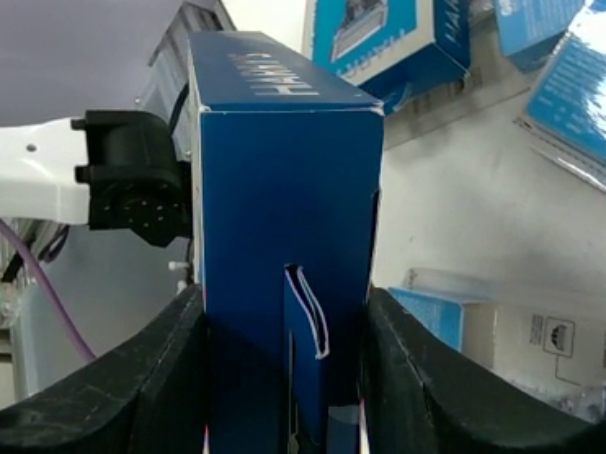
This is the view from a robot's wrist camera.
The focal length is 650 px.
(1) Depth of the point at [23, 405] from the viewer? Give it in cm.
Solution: Around 7.8 centimetres.
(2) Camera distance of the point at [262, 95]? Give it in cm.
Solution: Around 11.9 centimetres.
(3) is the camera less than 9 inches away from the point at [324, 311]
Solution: Yes.
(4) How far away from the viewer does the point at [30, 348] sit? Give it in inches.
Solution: Around 34.9 inches.
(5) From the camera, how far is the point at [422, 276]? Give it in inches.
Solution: Around 15.7 inches.
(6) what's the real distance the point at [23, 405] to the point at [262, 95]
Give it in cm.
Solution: Around 6.7 centimetres.
